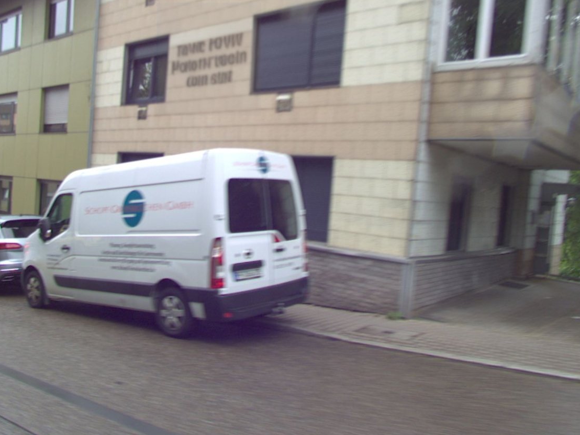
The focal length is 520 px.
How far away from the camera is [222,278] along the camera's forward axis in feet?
20.7

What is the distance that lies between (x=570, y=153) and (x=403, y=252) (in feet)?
11.7

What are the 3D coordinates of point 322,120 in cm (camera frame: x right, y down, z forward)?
(55, -166, 932)

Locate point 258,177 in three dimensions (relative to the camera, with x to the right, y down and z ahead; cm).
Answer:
(-42, -51, 684)

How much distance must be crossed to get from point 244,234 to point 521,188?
28.8 ft

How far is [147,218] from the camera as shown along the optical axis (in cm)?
701

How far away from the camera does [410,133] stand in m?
8.38

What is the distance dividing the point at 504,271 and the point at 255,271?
301 inches

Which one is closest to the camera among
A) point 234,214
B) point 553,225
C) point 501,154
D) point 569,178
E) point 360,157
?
point 234,214

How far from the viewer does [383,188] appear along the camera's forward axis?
862 centimetres

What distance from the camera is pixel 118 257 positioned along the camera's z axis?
7346mm

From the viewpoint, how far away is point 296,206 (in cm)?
756

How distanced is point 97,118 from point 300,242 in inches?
332

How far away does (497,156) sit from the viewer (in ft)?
35.3

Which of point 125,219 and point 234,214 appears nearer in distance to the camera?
point 234,214

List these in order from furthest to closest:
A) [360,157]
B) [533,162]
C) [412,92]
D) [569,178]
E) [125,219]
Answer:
[569,178], [533,162], [360,157], [412,92], [125,219]

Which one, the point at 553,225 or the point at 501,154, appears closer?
the point at 501,154

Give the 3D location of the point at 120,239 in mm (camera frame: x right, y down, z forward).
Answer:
(-2440, 312, 7291)

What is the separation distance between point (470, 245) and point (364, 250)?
280 cm

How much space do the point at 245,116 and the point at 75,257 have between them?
4.32 metres

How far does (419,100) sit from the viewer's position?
8315 mm

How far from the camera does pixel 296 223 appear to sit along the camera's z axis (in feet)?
24.6

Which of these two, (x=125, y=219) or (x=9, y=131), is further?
(x=9, y=131)
